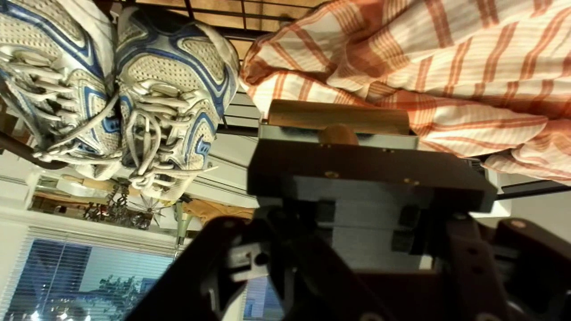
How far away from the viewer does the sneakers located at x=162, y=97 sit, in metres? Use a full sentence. From where the picture was taken, the sneakers located at x=162, y=97 is about 0.292 m away.
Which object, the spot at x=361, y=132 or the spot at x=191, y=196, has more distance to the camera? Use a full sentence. Of the spot at x=361, y=132 and the spot at x=191, y=196, the one sitting further away is the spot at x=191, y=196.
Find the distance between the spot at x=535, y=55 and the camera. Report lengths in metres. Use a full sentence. The camera sees the spot at x=535, y=55 at a depth of 0.269 m.
